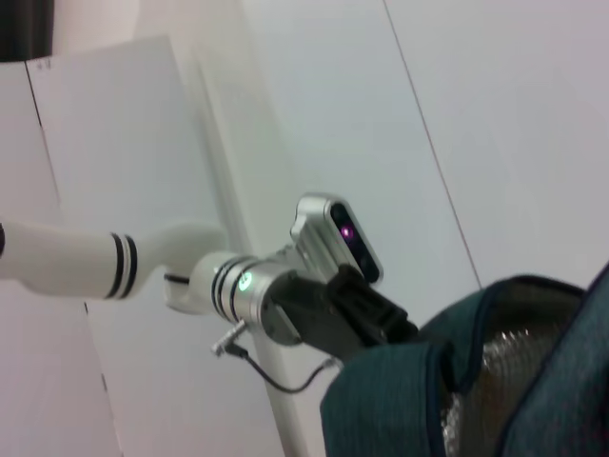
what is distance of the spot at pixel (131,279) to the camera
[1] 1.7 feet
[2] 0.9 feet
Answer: 1
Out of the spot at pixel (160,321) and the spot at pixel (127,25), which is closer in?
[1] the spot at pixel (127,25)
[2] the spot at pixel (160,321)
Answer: 2
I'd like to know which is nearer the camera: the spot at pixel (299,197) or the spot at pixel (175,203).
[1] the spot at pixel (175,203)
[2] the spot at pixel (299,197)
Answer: 2
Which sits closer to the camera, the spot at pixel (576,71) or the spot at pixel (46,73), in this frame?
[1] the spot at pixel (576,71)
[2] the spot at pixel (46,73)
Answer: 1
